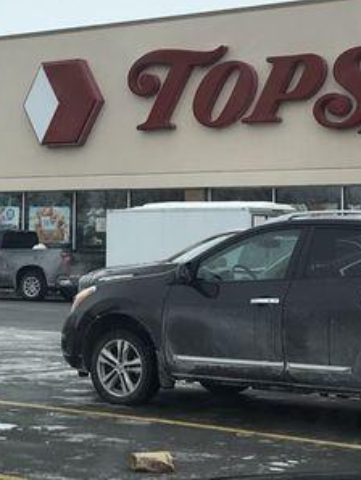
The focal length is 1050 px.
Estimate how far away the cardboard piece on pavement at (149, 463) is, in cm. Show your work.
Edges: (129, 461), (174, 461)
Real span ~ 28.9 cm
Span in pixels = 174 - 129 = 45 px
Distance from the camera = focal length * real span / span in pixels = 1050 * 28.9 / 45 = 674.3 cm
